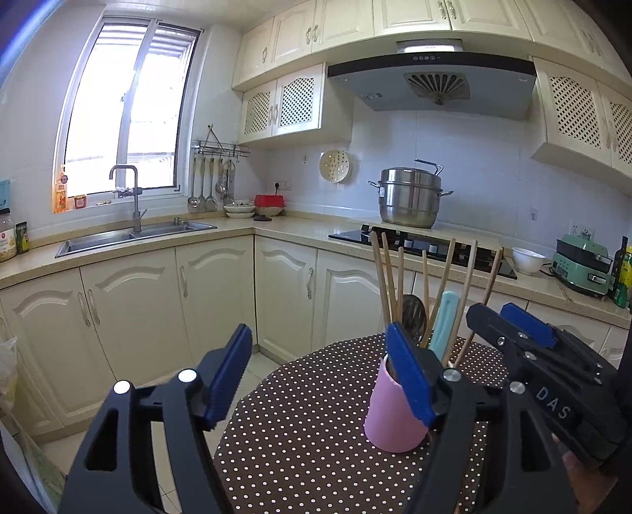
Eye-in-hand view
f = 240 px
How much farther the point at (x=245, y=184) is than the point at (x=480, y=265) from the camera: 0.974 meters.
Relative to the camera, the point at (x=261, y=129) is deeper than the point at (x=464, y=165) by 0.339 meters.
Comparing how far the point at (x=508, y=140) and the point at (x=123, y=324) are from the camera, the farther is the point at (x=508, y=140).
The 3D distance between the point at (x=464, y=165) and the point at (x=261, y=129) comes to 1.171 meters.
